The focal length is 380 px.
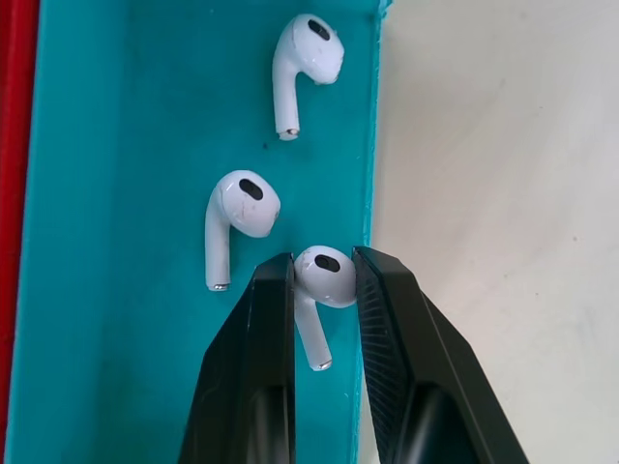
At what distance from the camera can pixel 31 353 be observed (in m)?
0.075

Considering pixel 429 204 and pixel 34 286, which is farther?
pixel 429 204

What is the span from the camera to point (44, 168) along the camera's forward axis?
7.5 centimetres

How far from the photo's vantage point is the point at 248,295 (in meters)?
0.075

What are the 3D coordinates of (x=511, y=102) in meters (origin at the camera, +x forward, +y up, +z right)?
(0.133, 0.045, 0.073)

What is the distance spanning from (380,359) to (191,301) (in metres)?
0.061

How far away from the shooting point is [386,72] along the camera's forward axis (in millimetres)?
129

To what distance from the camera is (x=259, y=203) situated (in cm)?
10.3

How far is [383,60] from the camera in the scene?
128 mm

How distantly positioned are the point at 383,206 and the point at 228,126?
0.056 m

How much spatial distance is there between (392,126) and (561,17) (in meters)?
0.074

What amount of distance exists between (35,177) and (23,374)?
0.125ft

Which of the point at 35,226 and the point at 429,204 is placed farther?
the point at 429,204

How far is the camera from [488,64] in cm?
13.2

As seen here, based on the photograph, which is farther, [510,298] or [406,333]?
[510,298]

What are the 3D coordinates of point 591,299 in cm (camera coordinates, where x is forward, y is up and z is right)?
(13.6, -2.4, 10.3)

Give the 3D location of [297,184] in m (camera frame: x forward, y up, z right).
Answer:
(0.118, 0.015, -0.002)

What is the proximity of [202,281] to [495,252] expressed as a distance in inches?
3.90

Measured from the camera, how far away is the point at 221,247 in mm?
106

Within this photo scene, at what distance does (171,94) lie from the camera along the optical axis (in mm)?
111
